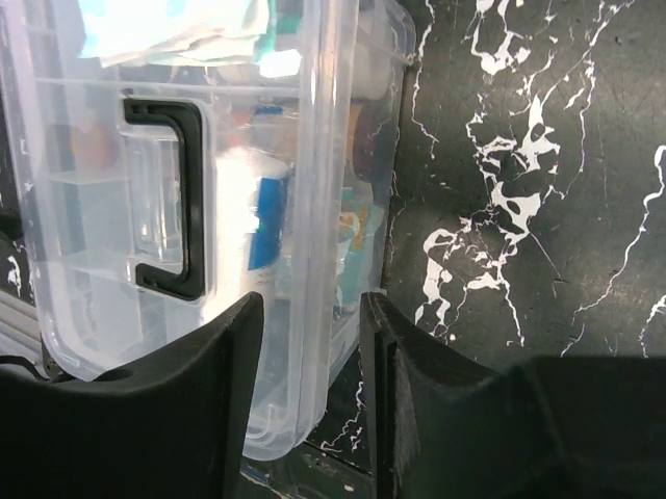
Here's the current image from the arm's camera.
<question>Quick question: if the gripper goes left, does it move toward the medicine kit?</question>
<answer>yes</answer>
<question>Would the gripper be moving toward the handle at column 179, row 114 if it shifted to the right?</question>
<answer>no</answer>
